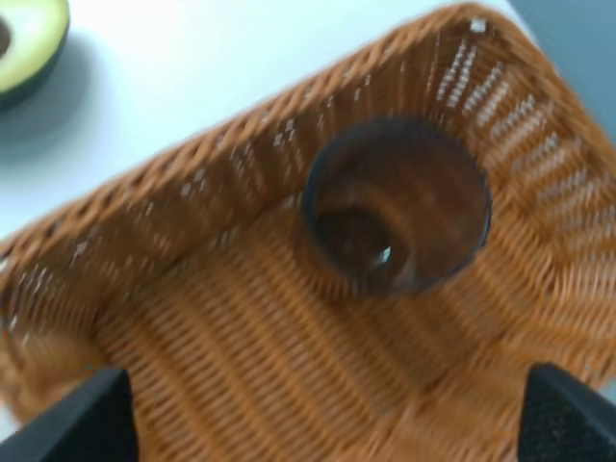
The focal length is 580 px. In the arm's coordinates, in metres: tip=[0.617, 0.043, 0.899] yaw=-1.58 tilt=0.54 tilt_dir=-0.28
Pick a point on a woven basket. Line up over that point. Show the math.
Woven basket: pixel (166, 276)
Going straight down, the gripper lands at: (257, 337)
Gap right in the picture ~ -0.048 m
Gap up in the picture ~ 0.033 m
Picture right, in the arm's axes = (cos(yaw), sin(yaw)) = (cos(-1.58), sin(-1.58)) = (-0.009, -1.000)
Picture up, in the arm's axes = (-sin(yaw), cos(yaw)) = (1.000, -0.009)
Move = gap right * picture right + gap up * picture up = -0.048 * (-0.009, -1.000) + 0.033 * (1.000, -0.009) = (0.033, 0.048) m
New position = tip + move = (0.617, 0.043) + (0.033, 0.048) = (0.650, 0.091) m
Length of the move = sqrt(0.033**2 + 0.048**2) = 0.058 m
Lined up already (within 0.02 m)? 0.058 >= 0.02, so no
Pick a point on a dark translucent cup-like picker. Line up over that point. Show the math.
Dark translucent cup-like picker: pixel (397, 202)
Going straight down, the gripper lands at: (257, 337)
Gap right in the picture ~ 0.079 m
Gap up in the picture ~ 0.075 m
Picture right, in the arm's axes = (cos(yaw), sin(yaw)) = (cos(-1.58), sin(-1.58)) = (-0.009, -1.000)
Picture up, in the arm's axes = (-sin(yaw), cos(yaw)) = (1.000, -0.009)
Move = gap right * picture right + gap up * picture up = 0.079 * (-0.009, -1.000) + 0.075 * (1.000, -0.009) = (0.074, -0.080) m
New position = tip + move = (0.617, 0.043) + (0.074, -0.080) = (0.691, -0.037) m
Length of the move = sqrt(0.074**2 + (-0.080)**2) = 0.109 m
Lined up already (within 0.02 m)? 0.109 >= 0.02, so no
